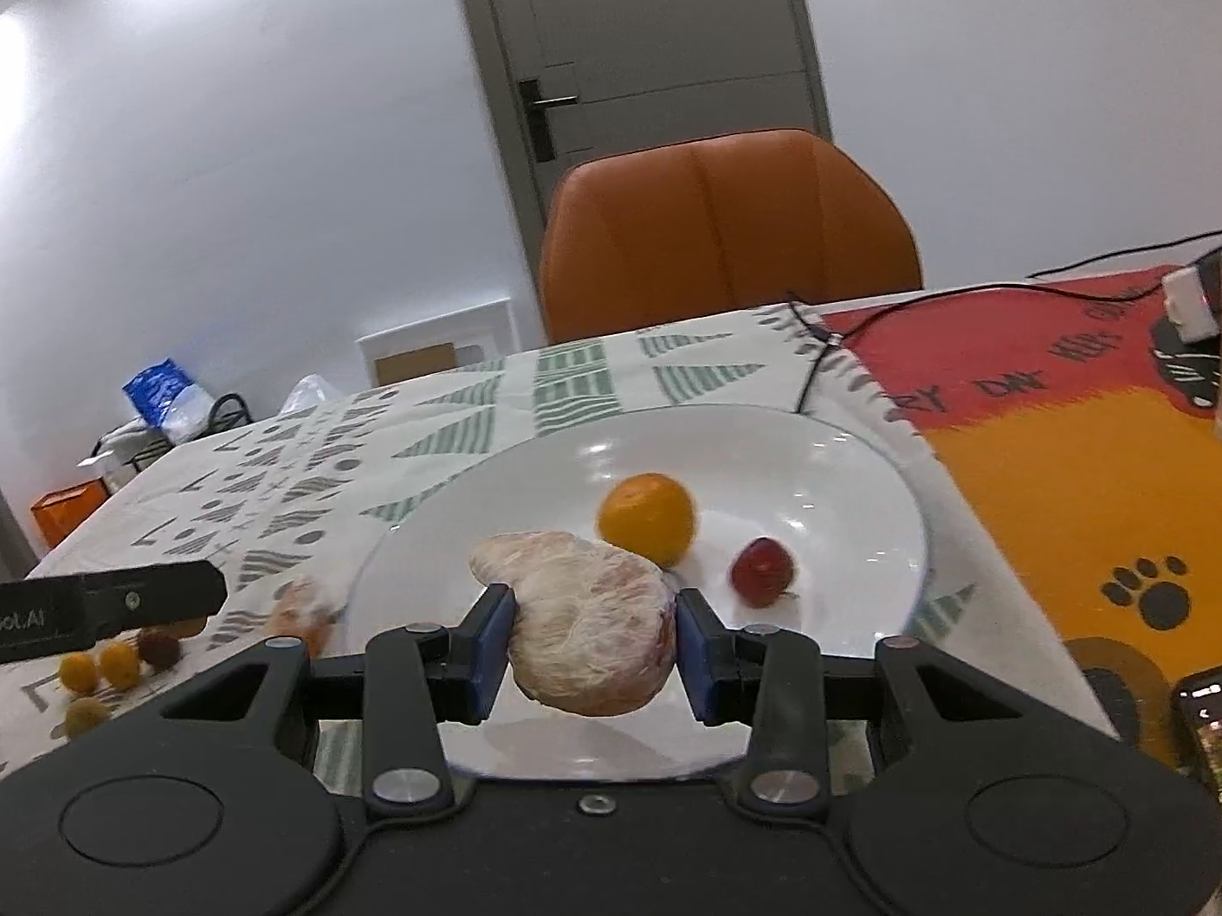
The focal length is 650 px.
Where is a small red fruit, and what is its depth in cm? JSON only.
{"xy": [759, 570], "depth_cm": 21.4}
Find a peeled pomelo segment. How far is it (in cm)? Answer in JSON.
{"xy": [590, 622], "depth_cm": 12.5}
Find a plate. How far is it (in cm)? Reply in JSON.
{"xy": [856, 480], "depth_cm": 23.1}
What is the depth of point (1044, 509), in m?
0.237
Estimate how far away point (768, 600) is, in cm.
21.7
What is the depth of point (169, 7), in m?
1.308
